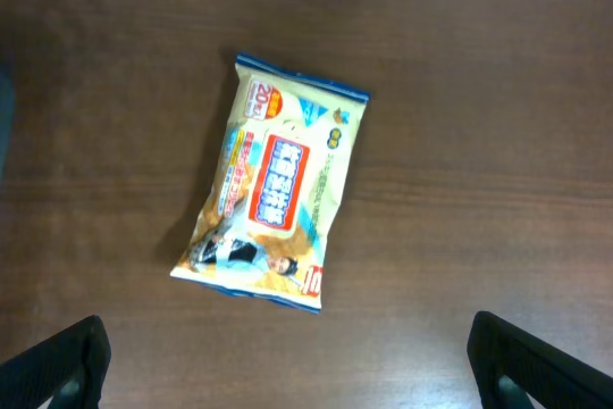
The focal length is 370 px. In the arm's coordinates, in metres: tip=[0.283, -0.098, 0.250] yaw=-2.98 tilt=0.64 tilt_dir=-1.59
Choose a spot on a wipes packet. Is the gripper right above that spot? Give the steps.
Wipes packet: pixel (253, 255)
Where the gripper would land: (255, 288)
Error right in the picture ≈ -0.002 m
Error up in the picture ≈ 0.029 m
Picture right, in the arm's axes = (cos(yaw), sin(yaw)) = (cos(-2.98), sin(-2.98)) = (-0.987, -0.161)
Picture up, in the arm's axes = (-sin(yaw), cos(yaw)) = (0.161, -0.987)
Move = error right * picture right + error up * picture up = -0.002 * (-0.987, -0.161) + 0.029 * (0.161, -0.987) = (0.007, -0.028) m
Target = tip + move = (0.283, -0.098) + (0.007, -0.028) = (0.290, -0.126) m
Distance to move = sqrt(0.007^2 + (-0.028)^2) = 0.029 m
Lined up (within 0.02 m)? 0.029 >= 0.02, so no
